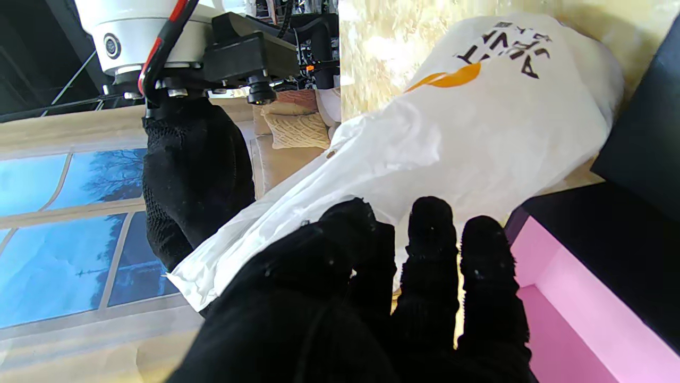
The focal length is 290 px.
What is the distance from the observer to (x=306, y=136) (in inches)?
37.18

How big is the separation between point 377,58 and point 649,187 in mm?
473

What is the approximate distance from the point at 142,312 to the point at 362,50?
0.644m

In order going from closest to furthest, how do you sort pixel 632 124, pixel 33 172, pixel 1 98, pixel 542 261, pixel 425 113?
pixel 425 113, pixel 632 124, pixel 542 261, pixel 33 172, pixel 1 98

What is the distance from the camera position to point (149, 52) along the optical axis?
151 mm

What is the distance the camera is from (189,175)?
6.65 inches

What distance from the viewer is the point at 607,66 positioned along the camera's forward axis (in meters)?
0.165

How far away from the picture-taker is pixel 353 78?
72.1cm

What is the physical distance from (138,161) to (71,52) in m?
3.933

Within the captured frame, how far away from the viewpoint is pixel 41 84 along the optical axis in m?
3.108

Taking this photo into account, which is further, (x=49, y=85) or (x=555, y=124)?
(x=49, y=85)

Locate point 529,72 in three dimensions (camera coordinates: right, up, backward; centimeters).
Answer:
(9.7, 6.3, -14.6)

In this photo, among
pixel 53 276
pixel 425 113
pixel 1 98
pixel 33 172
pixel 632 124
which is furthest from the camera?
pixel 1 98

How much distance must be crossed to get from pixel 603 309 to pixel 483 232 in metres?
0.191

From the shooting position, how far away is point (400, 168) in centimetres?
12.8

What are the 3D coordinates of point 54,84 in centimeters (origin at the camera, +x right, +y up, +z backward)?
(-319.8, 126.3, -322.2)

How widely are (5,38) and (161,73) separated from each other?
4.381 metres

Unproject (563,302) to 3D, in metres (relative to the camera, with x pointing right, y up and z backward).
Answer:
(0.195, -0.091, -0.247)

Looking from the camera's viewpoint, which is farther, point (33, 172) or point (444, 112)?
point (33, 172)

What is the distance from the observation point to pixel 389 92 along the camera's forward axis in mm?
522

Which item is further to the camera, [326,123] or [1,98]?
[1,98]

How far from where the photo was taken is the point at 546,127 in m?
0.147

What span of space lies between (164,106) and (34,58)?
4.460 m
